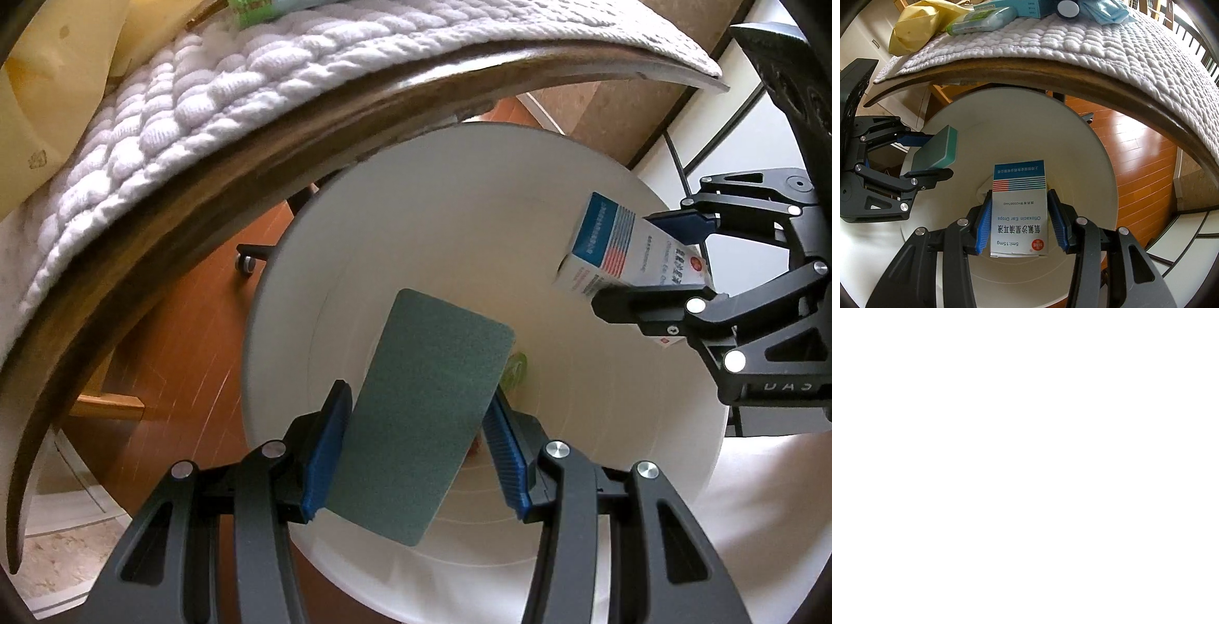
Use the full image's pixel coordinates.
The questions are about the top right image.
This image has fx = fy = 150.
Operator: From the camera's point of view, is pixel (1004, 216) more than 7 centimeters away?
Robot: Yes
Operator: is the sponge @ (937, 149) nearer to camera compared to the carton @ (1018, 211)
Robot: No
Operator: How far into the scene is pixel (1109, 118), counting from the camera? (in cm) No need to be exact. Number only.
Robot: 94
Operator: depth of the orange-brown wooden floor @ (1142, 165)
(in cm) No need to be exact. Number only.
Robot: 80
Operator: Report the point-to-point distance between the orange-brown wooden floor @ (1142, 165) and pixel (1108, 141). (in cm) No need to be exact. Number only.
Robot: 33
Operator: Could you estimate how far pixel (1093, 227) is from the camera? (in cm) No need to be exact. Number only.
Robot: 7
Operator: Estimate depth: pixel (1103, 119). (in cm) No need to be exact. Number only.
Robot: 94
